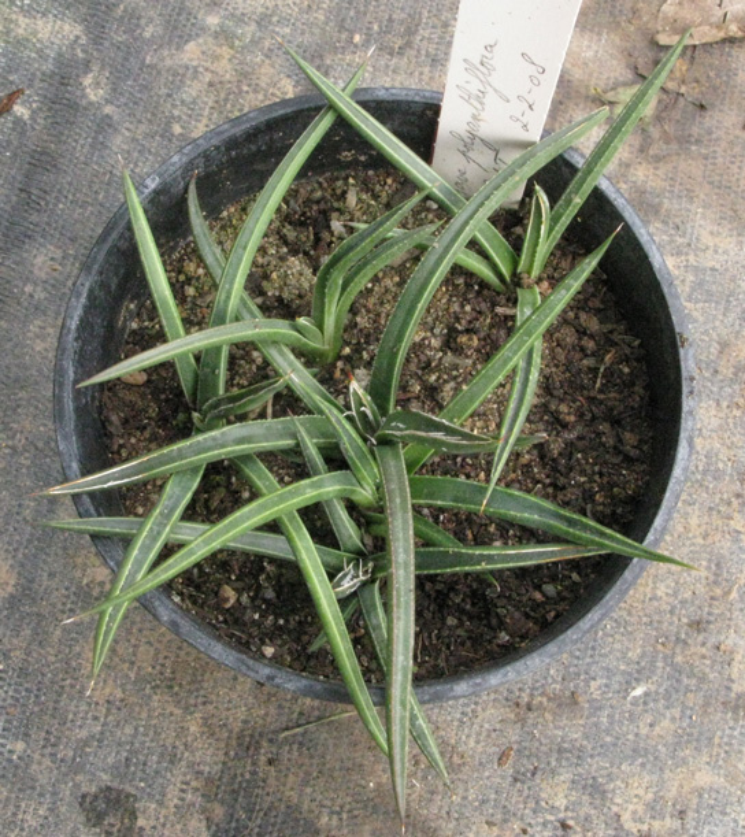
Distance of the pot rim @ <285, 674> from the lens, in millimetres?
Roughly 322 millimetres
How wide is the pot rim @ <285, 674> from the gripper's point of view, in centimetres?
Roughly 15.7 centimetres
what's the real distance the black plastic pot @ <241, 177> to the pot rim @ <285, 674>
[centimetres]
Roughly 13.5 centimetres
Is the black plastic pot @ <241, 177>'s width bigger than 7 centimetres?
Yes
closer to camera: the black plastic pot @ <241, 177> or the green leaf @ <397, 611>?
The green leaf
